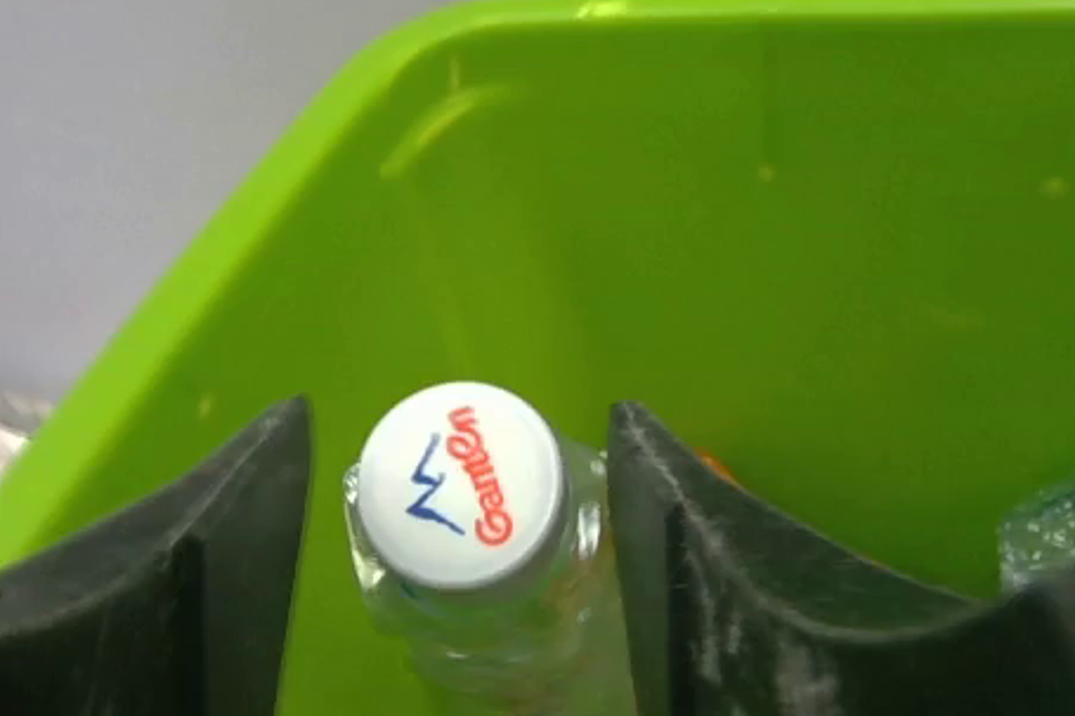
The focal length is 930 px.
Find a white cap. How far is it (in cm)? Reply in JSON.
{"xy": [459, 471], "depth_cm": 14.2}
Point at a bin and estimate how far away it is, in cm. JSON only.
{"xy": [901, 237], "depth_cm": 26.1}
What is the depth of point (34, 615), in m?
0.07
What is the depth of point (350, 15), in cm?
33.2
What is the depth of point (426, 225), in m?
0.27
